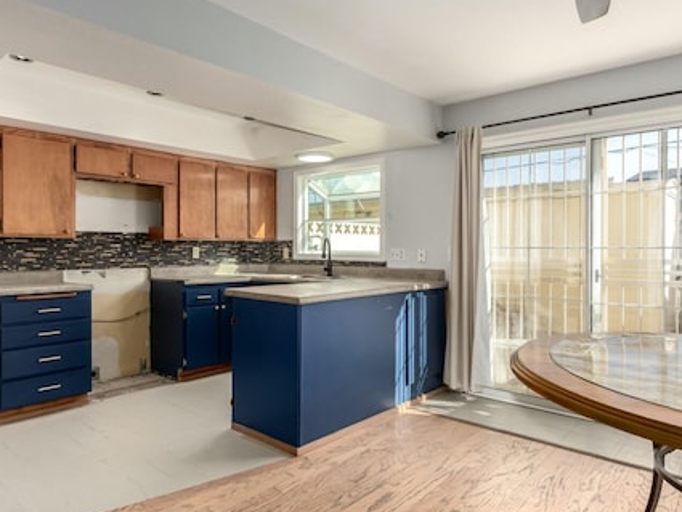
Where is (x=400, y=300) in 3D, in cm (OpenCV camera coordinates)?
(44, 33, 351)

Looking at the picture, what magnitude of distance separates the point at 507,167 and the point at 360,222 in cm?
150

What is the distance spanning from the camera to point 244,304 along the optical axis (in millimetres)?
3058

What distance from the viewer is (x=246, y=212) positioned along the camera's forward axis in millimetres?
5195

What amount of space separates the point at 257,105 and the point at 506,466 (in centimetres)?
261

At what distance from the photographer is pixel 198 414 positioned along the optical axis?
3.46 m

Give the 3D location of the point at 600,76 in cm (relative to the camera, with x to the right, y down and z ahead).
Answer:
(182, -126, 330)

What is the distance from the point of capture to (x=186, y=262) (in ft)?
16.4

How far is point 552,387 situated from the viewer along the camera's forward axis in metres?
1.23

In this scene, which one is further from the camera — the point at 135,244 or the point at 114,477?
the point at 135,244

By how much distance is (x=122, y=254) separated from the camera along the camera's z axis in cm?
448

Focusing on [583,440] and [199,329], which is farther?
[199,329]

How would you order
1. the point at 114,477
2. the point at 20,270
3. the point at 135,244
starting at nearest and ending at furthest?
the point at 114,477 < the point at 20,270 < the point at 135,244

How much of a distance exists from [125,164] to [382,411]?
301 cm

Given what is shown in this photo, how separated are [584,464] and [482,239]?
169cm

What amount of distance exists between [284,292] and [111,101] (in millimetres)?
2376

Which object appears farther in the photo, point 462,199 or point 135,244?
point 135,244

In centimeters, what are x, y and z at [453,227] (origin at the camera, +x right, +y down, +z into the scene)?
(91, -24, 385)

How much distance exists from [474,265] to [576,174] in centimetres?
101

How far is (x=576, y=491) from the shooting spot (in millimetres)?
2403

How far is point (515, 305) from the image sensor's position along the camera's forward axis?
3.86 m

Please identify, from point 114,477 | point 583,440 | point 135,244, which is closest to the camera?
point 114,477

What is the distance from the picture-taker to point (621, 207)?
334cm
